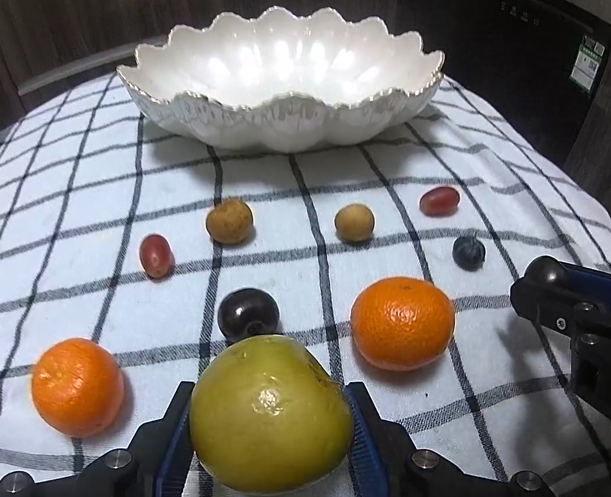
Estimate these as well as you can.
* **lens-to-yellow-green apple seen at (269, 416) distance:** 79 mm
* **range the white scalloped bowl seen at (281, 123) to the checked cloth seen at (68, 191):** 181 mm
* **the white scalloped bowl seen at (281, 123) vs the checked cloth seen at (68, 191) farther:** the checked cloth
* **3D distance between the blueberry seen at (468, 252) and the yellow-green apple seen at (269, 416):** 165 mm
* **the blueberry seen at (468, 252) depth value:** 201 mm
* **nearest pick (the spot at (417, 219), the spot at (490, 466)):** the spot at (490, 466)
